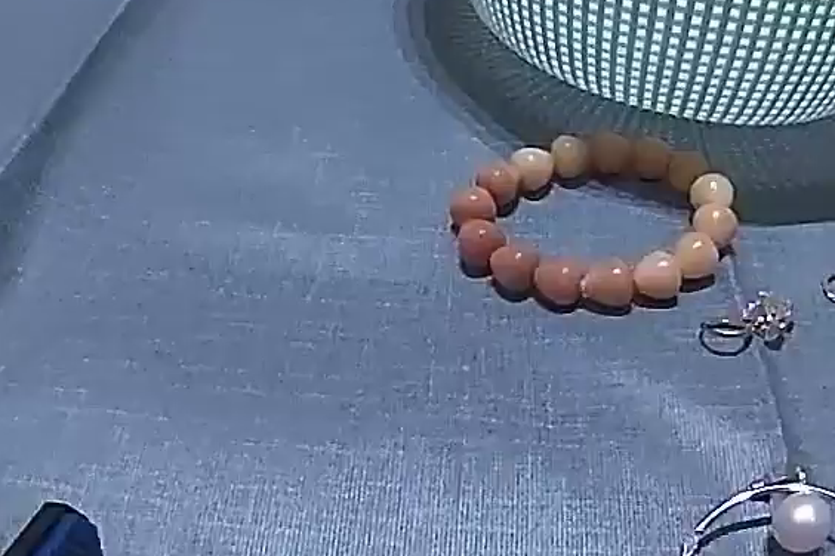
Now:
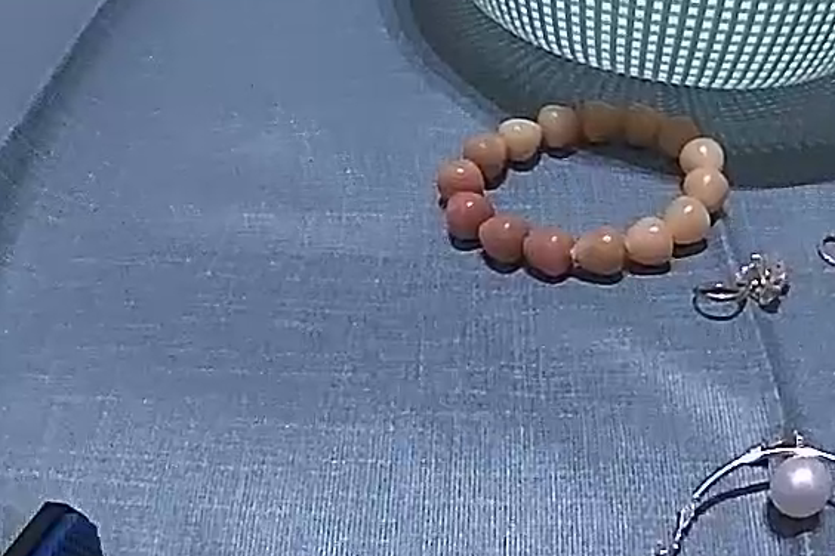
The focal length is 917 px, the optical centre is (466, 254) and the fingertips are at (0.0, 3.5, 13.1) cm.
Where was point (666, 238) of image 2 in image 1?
[675, 272]
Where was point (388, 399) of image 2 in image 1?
[398, 424]
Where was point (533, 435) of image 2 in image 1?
[540, 464]
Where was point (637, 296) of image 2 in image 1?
[644, 329]
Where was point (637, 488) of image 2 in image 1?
[641, 520]
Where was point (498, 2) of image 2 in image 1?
[514, 30]
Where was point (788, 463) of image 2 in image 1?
[790, 499]
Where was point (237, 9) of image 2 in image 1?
[254, 25]
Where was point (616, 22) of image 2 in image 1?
[631, 56]
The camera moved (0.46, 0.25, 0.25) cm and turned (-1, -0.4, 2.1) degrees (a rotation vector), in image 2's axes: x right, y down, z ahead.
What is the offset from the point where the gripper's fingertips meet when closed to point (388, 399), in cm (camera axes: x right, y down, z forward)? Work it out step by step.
Match in image 1: (398, 424)
Lens distortion: small
Without the rotation = (398, 424) rotated by (1, 0.4, -2.1) degrees = (411, 410)
Disparity in x = 411 − 388 = 23 px
Pixels from centre = 411 − 466 = -55 px
Depth = (focal length × move right − pixels from centre × move ahead) / disparity = (917 × 0.46 − (-55) × 0.25) / 23 = (421.82 − (-13.75)) / 23 = 435.57 / 23 = 18.9 cm
Right of the camera = (x − centre x) × depth / focal length = (388 − 466) × 18.9 / 917 = -1.6 cm
Down from the camera = (y − centre y) × depth / focal length = (399 − 254) × 18.9 / 917 = 3.0 cm
Offset = (right, down, depth) − fingertips = (-1.6, 3.0, 18.9) − (0.0, 3.5, 13.1) = (-1.6, -0.5, 5.8) cm
Between the fingers? no
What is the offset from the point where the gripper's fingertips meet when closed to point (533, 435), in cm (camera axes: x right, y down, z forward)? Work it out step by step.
Match in image 1: (540, 464)
Lens distortion: too large to triangulate
Depth by eye ≈ 18.4 cm
Right of the camera = (x − centre x) × depth / focal length = (533 − 466) × 18.4 / 917 = 1.3 cm
Down from the camera = (y − centre y) × depth / focal length = (435 − 254) × 18.4 / 917 = 3.6 cm
Offset = (right, down, depth) − fingertips = (1.3, 3.6, 18.4) − (0.0, 3.5, 13.1) = (1.3, 0.1, 5.3) cm
Between the fingers? no
